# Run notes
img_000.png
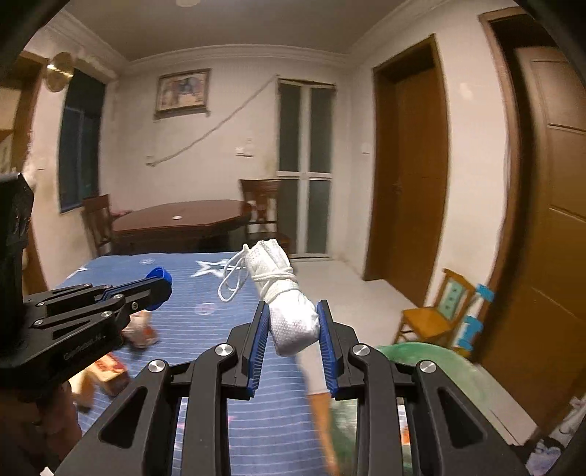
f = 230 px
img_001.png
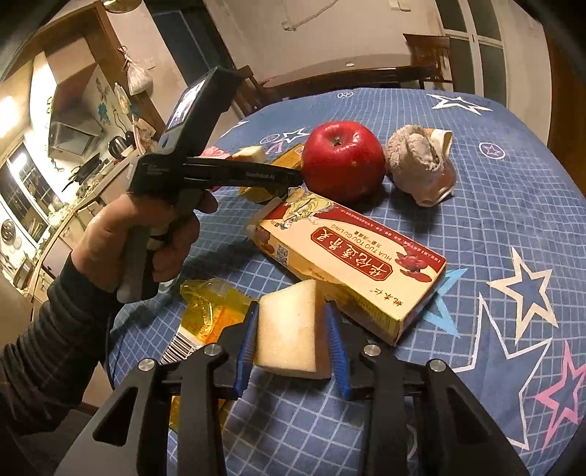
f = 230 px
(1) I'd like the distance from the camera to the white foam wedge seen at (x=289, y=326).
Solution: I'd say 0.10 m.
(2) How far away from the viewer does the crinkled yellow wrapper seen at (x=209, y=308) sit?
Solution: Maybe 0.13 m.
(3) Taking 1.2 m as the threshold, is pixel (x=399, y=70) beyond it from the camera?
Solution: No.
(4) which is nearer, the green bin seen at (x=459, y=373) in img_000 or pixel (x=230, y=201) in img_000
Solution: It's the green bin seen at (x=459, y=373) in img_000.
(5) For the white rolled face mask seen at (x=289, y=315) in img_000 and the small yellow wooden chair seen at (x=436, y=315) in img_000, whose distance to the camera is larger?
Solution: Farther: the small yellow wooden chair
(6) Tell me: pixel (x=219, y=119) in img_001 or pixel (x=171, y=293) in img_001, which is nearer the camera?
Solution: Pixel (x=171, y=293) in img_001 is nearer.
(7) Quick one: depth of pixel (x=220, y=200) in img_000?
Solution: 2.14 m.
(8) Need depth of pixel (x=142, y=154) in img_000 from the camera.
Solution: I'd say 1.88 m.
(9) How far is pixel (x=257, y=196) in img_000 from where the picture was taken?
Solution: 2.24 m.
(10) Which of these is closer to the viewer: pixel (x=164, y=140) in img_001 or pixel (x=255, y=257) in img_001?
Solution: Going with pixel (x=164, y=140) in img_001.
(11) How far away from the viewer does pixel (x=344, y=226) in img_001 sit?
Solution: The depth is 0.15 m.
